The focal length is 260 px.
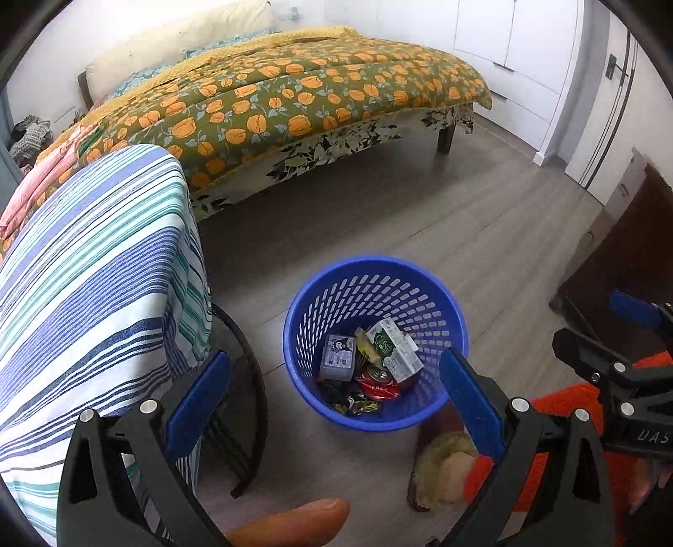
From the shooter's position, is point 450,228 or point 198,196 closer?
point 198,196

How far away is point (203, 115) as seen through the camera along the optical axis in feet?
1.269

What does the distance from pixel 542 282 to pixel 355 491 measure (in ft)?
2.712

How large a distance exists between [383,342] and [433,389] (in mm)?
141

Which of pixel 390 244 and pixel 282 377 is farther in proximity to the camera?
pixel 390 244

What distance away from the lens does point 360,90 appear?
49.2cm

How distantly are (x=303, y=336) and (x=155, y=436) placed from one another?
355mm

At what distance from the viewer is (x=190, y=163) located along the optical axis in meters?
0.403

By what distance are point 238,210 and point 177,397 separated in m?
0.859

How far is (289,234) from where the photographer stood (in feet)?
2.497

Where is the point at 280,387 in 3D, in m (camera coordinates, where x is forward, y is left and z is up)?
(0.539, 0.125, -0.237)

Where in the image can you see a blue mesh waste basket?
[446,333]

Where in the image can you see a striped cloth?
(84, 269)

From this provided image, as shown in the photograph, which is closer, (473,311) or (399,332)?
(399,332)

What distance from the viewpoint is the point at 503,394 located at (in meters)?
0.070

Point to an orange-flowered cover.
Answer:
(295, 93)

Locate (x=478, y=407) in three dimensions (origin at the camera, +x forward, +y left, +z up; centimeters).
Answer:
(7.2, -5.0, -4.4)

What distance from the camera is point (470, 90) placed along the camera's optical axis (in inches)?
25.14

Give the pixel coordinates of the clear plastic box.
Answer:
(337,358)

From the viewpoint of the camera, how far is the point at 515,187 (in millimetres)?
944

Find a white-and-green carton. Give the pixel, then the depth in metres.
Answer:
(393, 350), 0.456 metres

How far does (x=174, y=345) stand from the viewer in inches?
8.49
